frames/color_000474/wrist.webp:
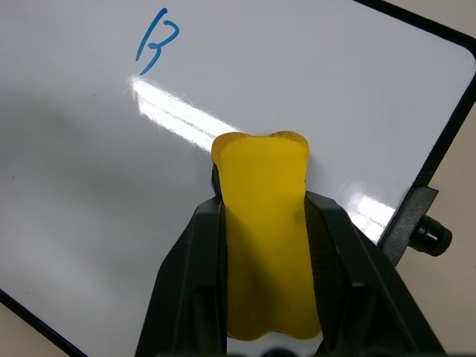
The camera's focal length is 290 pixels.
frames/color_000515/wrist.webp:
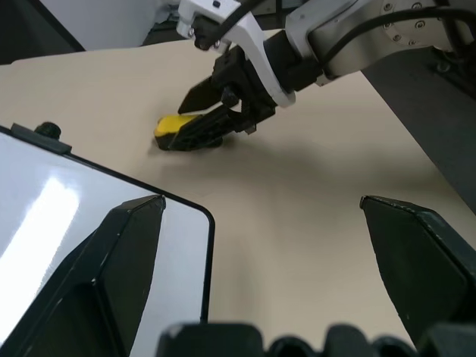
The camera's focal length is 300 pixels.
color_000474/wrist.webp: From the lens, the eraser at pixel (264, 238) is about ninety-three millimetres away.
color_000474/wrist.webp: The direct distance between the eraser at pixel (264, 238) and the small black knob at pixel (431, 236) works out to sixty-two millimetres.
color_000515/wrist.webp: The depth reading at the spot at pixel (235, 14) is two hundred two millimetres.
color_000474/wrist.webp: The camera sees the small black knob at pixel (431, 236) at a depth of one hundred four millimetres.
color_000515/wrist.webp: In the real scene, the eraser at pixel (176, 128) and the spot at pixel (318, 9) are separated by one hundred seventy-eight millimetres, point to point.
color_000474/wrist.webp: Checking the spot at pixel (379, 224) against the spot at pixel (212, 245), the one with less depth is the spot at pixel (212, 245).
